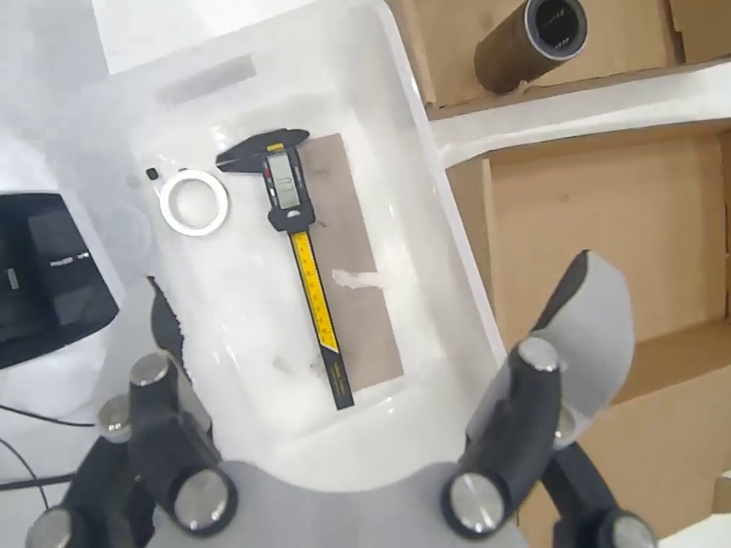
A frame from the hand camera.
- Which direction, as seen by the camera, would carry the digital caliper away from the dark metal cylinder @ (532, 40) rather than toward it: left or right?
1: left 2: right
- 1
- To reach the digital caliper starting at the dark metal cylinder @ (532, 40), which would be the wrong way to move in the image, left or right?
1: left 2: right
- 2
